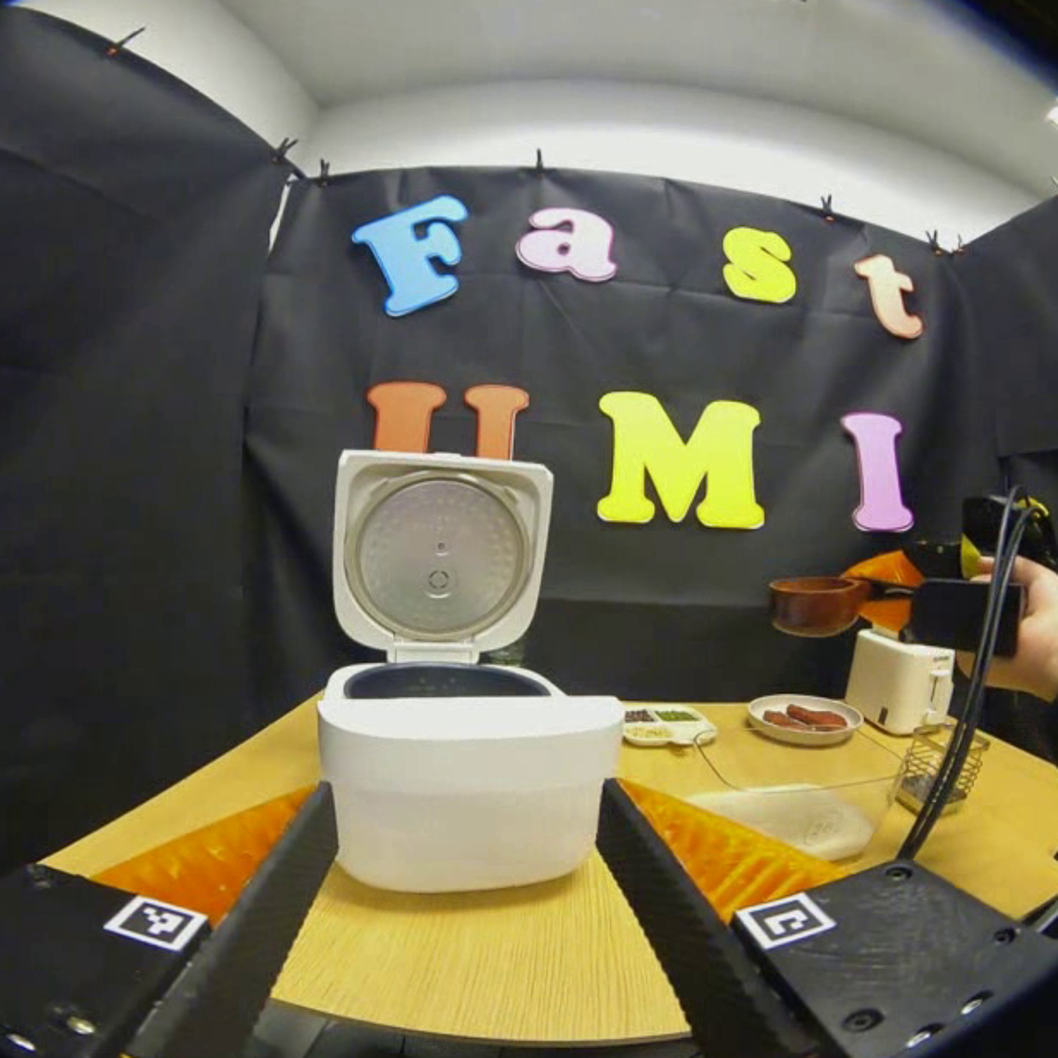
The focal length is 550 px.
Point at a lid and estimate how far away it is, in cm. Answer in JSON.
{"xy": [438, 512], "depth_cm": 54.9}
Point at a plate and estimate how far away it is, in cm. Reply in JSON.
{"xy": [773, 701], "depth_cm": 79.3}
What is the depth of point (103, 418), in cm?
68.5
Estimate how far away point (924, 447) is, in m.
0.87
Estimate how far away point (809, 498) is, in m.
0.94
